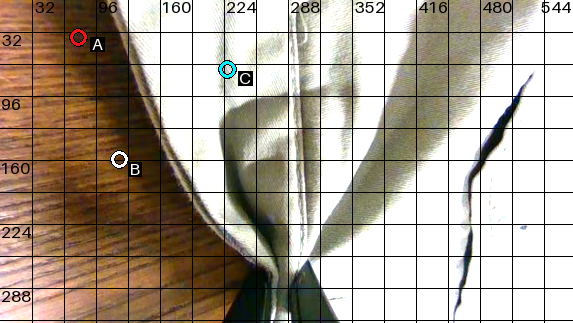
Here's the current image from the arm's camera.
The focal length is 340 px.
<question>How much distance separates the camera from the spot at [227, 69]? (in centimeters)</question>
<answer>7.7 centimetres</answer>
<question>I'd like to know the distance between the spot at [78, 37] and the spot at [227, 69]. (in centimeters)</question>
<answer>3.1 centimetres</answer>
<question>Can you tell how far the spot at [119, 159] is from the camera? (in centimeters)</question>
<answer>7.5 centimetres</answer>
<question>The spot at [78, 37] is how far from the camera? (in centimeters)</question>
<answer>6.7 centimetres</answer>
